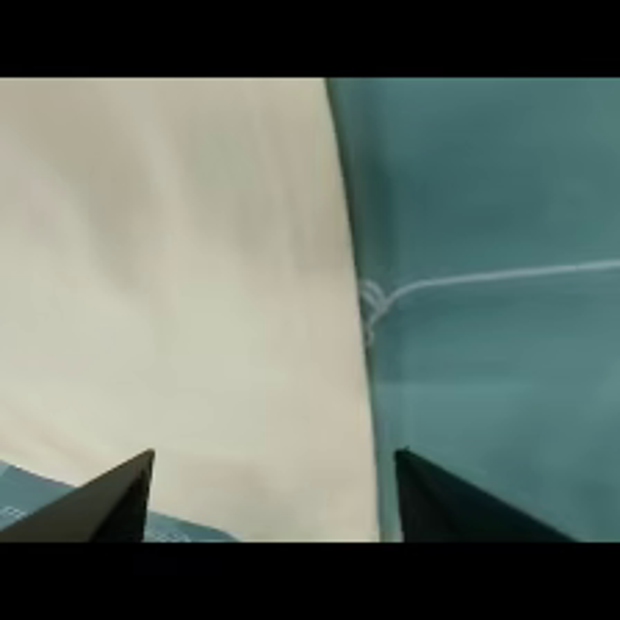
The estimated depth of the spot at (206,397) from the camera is 233 mm.
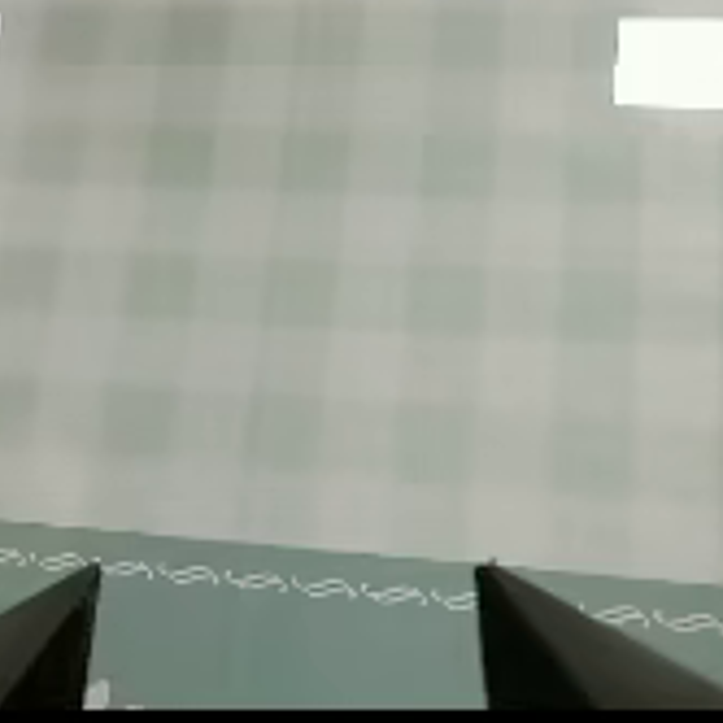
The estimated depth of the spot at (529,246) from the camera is 543 mm.
